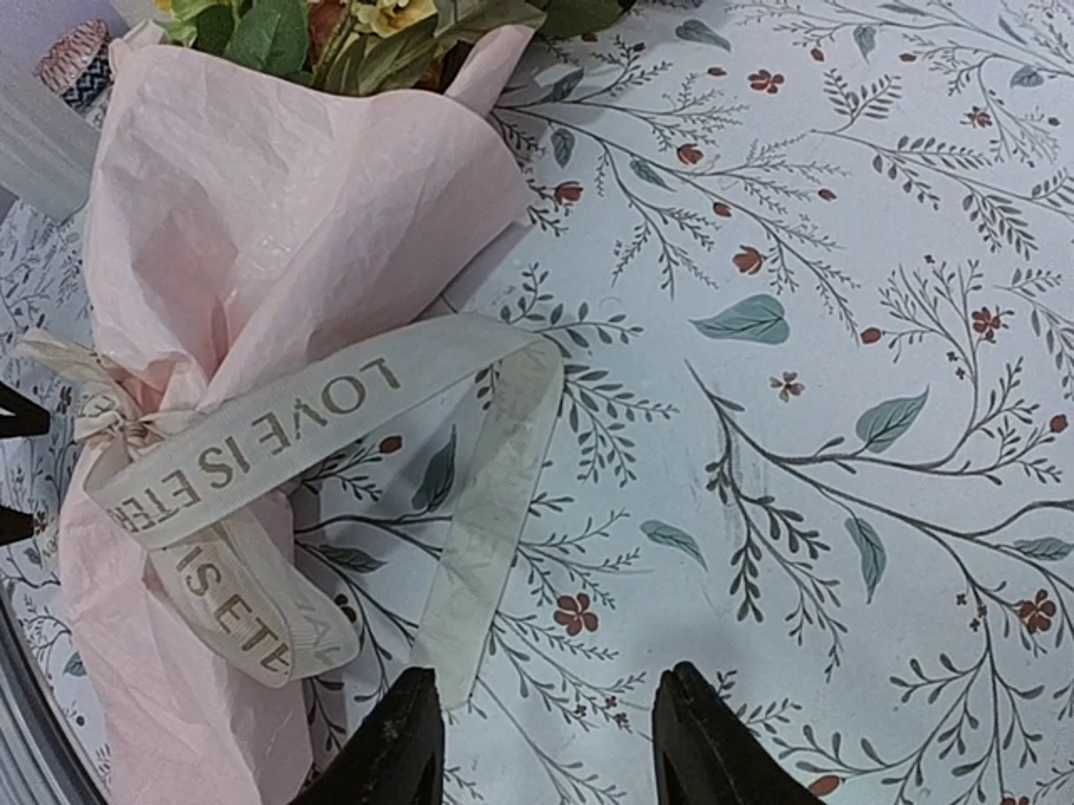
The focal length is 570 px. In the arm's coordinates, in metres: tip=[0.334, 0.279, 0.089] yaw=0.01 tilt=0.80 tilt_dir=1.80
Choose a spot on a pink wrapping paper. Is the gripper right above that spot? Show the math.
Pink wrapping paper: at (277, 222)
Where the gripper would land: (604, 645)
Error right in the image ~ -0.094 m
Error up in the image ~ 0.133 m
Image right, in the arm's axes = (cos(yaw), sin(yaw)) = (cos(0.01), sin(0.01)) = (1.000, 0.010)
Image up, in the arm's axes = (-sin(yaw), cos(yaw)) = (-0.010, 1.000)
Move = error right * image right + error up * image up = -0.094 * (1.000, 0.010) + 0.133 * (-0.010, 1.000) = (-0.095, 0.132) m
Target = tip + move = (0.334, 0.279) + (-0.095, 0.132) = (0.239, 0.411) m
Length of the move = sqrt((-0.095)**2 + 0.132**2) = 0.163 m
Lined up (within 0.02 m)? 0.163 >= 0.02, so no
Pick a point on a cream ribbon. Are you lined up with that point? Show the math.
Cream ribbon: at (180, 493)
Where the gripper would land: (604, 645)
Error right in the image ~ -0.095 m
Error up in the image ~ 0.038 m
Image right, in the arm's axes = (cos(yaw), sin(yaw)) = (cos(0.01), sin(0.01)) = (1.000, 0.010)
Image up, in the arm's axes = (-sin(yaw), cos(yaw)) = (-0.010, 1.000)
Move = error right * image right + error up * image up = -0.095 * (1.000, 0.010) + 0.038 * (-0.010, 1.000) = (-0.095, 0.037) m
Target = tip + move = (0.334, 0.279) + (-0.095, 0.037) = (0.239, 0.316) m
Length of the move = sqrt((-0.095)**2 + 0.037**2) = 0.102 m
Lined up (within 0.02 m)? 0.102 >= 0.02, so no
